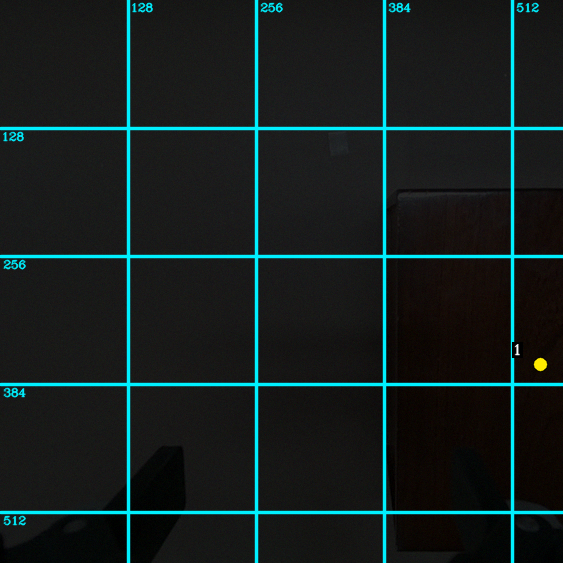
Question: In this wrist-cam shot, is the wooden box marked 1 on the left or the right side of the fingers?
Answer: Right, no doubt.

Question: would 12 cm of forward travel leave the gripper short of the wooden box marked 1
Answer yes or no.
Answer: Yes.

